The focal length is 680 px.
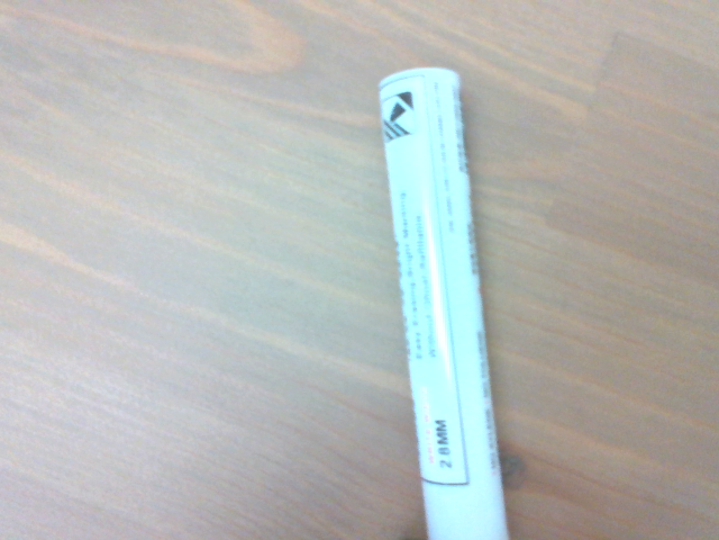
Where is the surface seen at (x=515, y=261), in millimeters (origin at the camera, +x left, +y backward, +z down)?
(-33, -146, -1)

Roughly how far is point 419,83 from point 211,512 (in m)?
0.098

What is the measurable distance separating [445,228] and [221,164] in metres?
0.051

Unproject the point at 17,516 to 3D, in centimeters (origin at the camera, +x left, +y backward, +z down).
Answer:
(7.2, -14.5, 5.3)

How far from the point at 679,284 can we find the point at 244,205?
0.094 m

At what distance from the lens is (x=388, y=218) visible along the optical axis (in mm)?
147

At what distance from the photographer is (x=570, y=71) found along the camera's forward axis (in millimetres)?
148

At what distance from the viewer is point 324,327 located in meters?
0.146

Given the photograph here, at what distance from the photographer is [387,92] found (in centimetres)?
13.5

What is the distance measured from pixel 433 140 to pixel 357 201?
0.077 feet

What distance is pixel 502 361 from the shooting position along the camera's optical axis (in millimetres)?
145

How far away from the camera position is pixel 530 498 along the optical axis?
0.473 ft

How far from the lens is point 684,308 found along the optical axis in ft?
0.478

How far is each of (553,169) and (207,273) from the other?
0.078 metres

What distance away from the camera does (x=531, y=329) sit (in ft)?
0.478

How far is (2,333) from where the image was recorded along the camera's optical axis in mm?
146

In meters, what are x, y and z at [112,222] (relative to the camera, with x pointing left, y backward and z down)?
(0.053, -0.147, -0.009)

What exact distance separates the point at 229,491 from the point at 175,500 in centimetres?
1.1
